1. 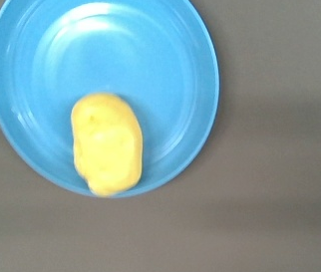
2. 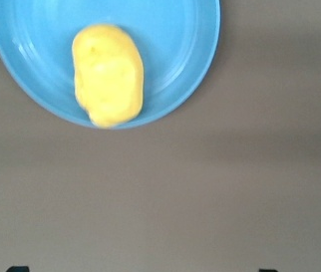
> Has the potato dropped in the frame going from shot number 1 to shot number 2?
no
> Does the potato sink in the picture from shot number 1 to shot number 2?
no
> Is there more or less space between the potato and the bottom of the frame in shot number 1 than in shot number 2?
less
